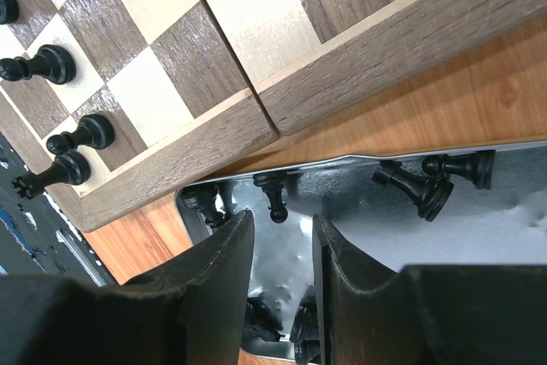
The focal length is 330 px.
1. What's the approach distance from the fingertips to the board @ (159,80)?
2.7 centimeters.
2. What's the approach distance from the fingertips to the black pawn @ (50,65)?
3.6 centimeters.
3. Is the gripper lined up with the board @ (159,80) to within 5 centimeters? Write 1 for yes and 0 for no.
0
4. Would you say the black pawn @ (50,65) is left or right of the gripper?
Left.
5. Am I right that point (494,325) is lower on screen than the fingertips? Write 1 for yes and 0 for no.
1.
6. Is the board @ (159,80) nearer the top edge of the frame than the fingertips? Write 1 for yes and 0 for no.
1.
